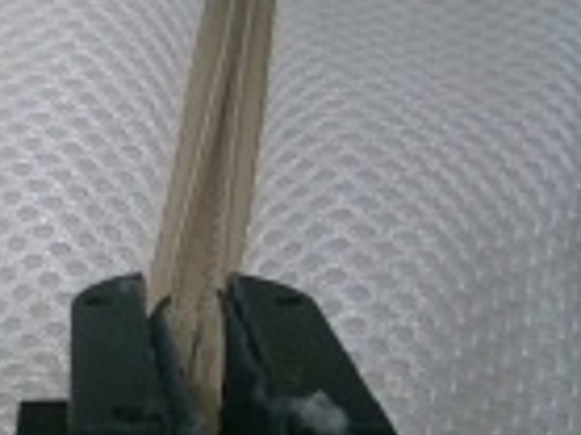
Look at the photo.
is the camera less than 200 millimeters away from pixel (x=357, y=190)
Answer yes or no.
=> Yes.
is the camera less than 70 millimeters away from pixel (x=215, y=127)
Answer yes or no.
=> No.
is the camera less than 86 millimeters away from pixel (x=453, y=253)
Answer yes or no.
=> No.
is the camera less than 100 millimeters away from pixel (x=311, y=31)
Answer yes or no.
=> No.
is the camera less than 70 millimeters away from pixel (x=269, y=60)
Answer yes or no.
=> No.
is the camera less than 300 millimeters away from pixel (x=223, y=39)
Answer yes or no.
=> Yes.
